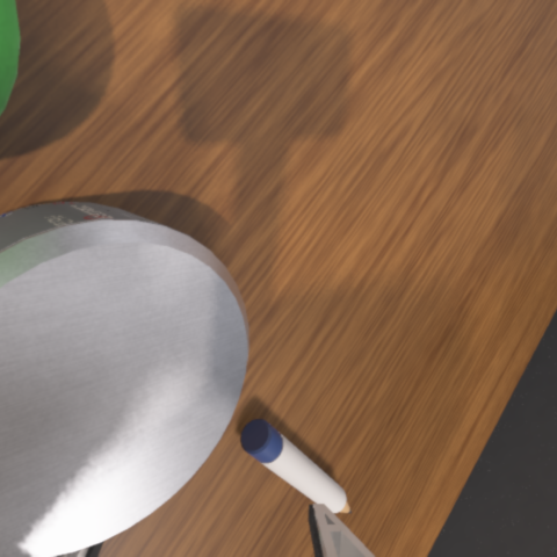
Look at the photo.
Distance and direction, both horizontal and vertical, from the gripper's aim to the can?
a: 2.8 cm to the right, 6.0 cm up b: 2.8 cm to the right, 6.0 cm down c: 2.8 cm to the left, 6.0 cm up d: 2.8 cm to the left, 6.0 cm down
c: 2.8 cm to the left, 6.0 cm up
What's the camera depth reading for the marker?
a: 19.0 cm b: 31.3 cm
a: 19.0 cm
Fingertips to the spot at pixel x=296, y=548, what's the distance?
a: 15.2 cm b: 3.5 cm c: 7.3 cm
a: 15.2 cm
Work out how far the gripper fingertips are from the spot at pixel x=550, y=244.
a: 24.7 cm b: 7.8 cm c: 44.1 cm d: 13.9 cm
c: 44.1 cm
